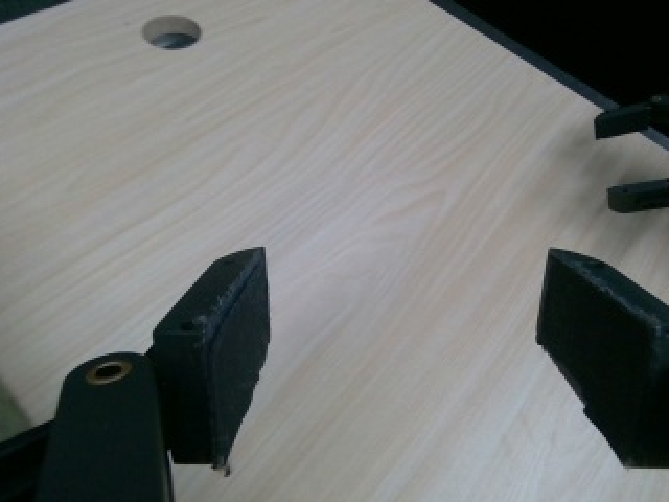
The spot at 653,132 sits 0.46 metres from the camera.
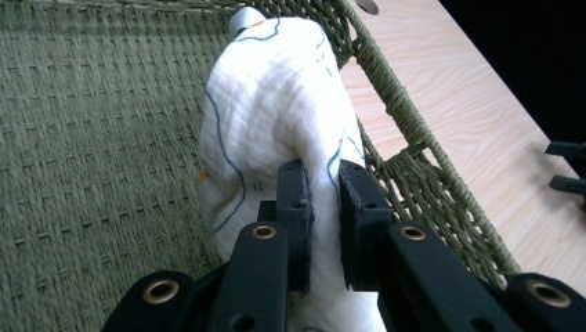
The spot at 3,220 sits 0.18 metres from the camera.
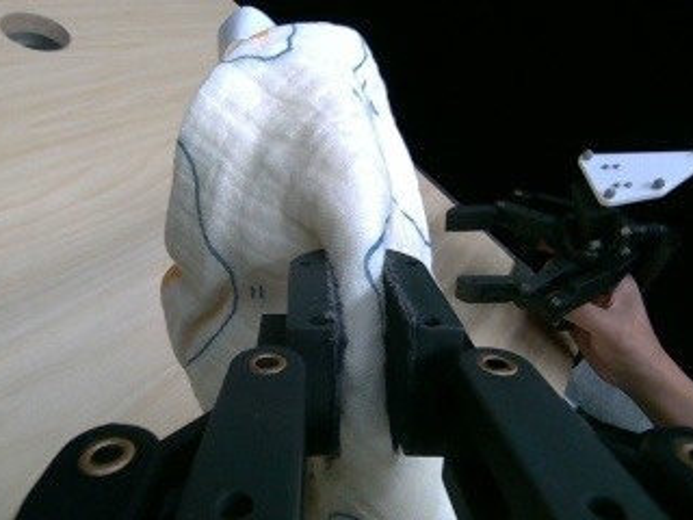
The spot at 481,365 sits 0.07 metres from the camera.
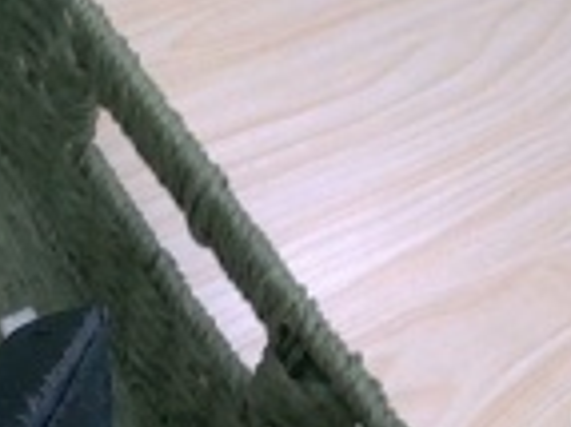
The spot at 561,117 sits 0.42 metres from the camera.
